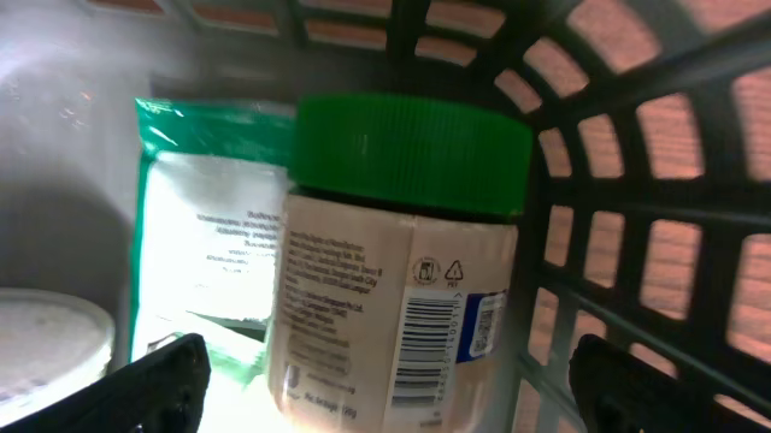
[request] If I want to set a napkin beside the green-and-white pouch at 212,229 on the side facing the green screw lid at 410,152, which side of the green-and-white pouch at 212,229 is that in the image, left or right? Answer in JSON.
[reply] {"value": "right"}
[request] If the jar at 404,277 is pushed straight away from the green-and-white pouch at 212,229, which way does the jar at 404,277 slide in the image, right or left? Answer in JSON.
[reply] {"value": "right"}
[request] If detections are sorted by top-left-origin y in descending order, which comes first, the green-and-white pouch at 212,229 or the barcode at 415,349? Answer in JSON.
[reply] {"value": "the barcode"}
